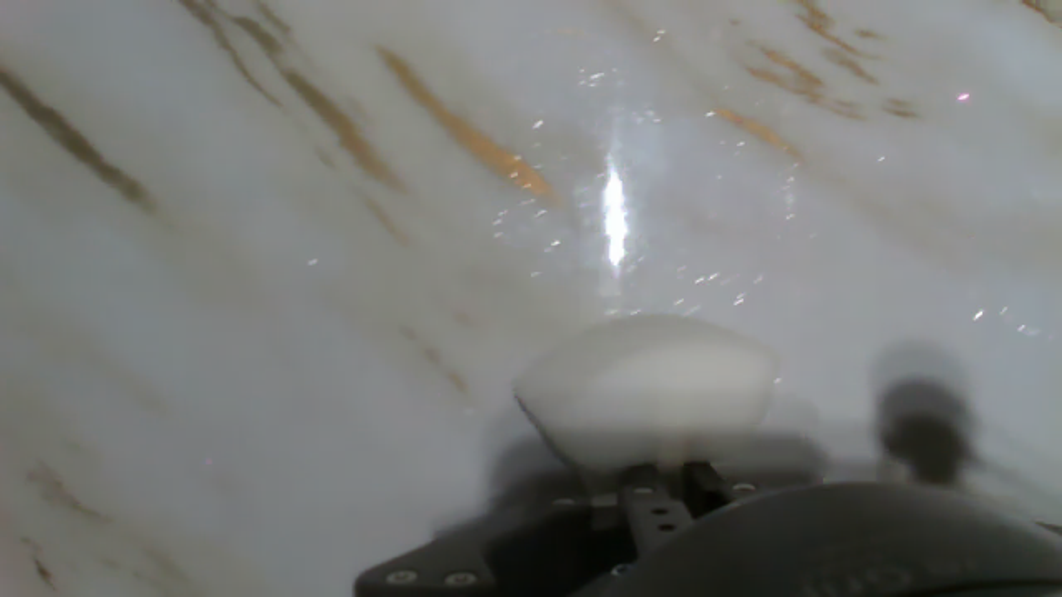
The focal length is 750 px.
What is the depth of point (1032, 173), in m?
0.220
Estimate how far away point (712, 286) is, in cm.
22.3
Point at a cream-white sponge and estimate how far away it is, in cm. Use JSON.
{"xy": [647, 392], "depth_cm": 20.2}
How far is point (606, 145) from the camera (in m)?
0.226
